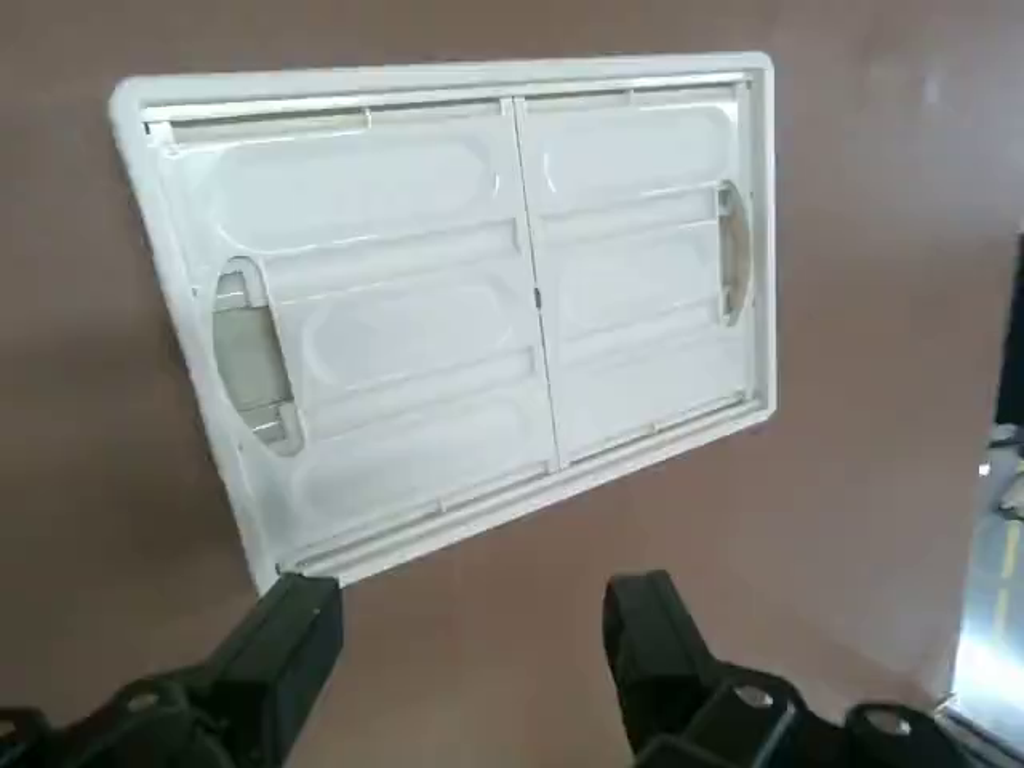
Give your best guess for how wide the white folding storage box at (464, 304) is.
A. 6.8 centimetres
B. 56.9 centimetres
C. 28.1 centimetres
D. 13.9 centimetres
C. 28.1 centimetres
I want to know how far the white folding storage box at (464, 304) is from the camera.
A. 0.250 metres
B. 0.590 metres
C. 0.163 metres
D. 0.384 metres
D. 0.384 metres
